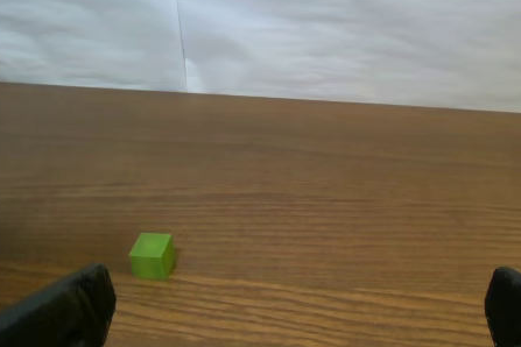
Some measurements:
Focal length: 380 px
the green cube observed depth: 30.1 cm
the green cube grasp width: 3.6 cm
